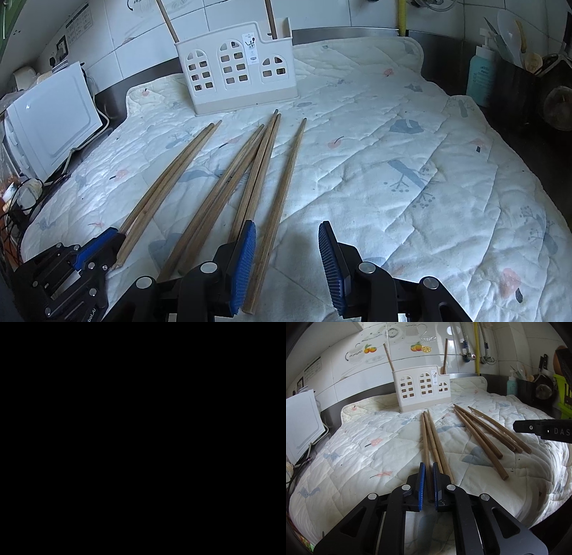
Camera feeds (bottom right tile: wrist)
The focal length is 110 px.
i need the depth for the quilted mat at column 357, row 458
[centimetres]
16cm.

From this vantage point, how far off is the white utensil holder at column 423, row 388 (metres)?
0.33m.

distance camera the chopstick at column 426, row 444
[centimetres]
17cm.

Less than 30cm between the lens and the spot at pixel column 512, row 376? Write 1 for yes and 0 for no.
0

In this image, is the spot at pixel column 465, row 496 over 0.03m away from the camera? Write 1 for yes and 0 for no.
1

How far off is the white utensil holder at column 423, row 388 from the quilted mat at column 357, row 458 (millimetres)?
283mm.

